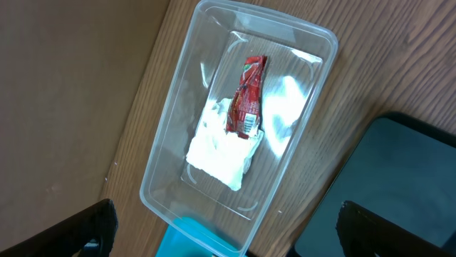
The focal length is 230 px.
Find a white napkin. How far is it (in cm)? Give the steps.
Position in the image: (221, 152)
Endpoints: (196, 129), (253, 154)
Apparent size = √((253 − 196)² + (154 − 129)²) = 62 px
Physical size ≈ 11.2 cm
Depth = focal length × physical size / apparent size = 230 × 11.2 / 62 = 41.5 cm
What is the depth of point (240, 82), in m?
0.38
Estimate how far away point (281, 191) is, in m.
0.38
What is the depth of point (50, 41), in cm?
29.7
